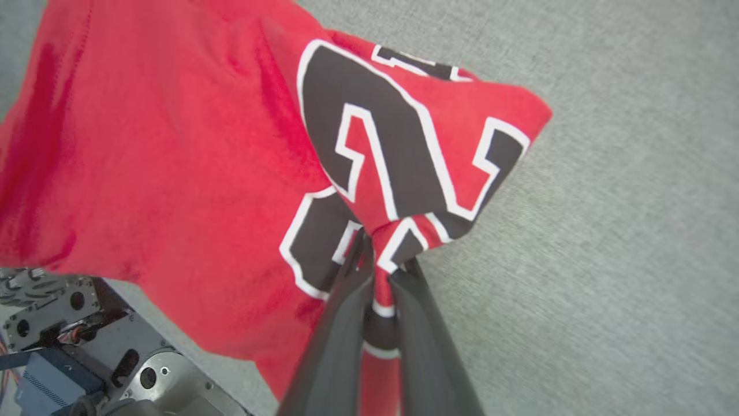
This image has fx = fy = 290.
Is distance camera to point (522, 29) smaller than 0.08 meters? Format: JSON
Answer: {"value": false}
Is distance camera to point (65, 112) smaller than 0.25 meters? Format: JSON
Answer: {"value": true}
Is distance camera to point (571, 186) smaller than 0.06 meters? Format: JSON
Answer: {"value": false}
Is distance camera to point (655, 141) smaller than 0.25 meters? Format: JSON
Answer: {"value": true}
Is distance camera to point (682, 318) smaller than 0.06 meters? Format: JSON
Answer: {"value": false}
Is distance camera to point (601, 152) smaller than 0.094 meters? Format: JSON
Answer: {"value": false}
